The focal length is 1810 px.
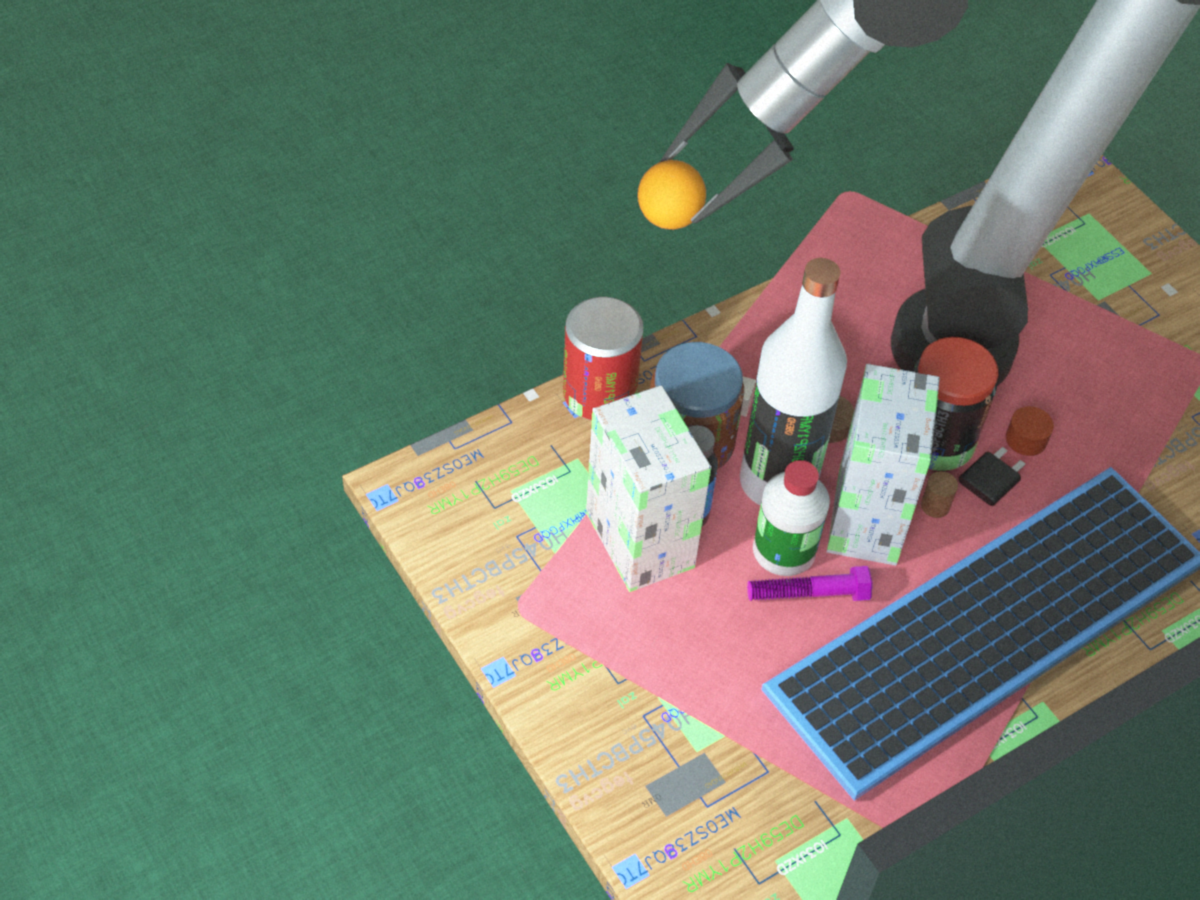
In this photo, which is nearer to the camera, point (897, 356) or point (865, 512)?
point (865, 512)

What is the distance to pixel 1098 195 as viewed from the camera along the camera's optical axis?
2.01 m

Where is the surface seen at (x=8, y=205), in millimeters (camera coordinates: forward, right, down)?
(2836, -925, -382)

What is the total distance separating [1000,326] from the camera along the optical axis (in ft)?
5.75

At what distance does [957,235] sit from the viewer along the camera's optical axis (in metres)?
1.74

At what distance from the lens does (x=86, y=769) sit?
2277mm

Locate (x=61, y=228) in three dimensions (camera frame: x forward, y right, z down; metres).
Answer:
(2.812, -0.835, -0.344)

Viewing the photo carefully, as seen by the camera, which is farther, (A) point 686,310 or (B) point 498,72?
(B) point 498,72

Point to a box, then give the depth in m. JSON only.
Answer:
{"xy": [646, 487], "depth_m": 1.547}

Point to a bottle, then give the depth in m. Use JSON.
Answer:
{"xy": [796, 385], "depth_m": 1.587}

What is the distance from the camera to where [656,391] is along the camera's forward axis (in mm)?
1609

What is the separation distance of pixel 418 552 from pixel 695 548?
259mm

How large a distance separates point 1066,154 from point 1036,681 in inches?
18.58

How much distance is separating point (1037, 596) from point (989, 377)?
0.21 meters

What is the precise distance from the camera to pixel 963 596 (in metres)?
1.67

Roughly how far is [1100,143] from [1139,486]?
37.1 centimetres

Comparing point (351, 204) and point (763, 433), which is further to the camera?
point (351, 204)

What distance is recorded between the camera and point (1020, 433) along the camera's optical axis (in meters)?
1.77

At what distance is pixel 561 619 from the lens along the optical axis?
5.437 feet
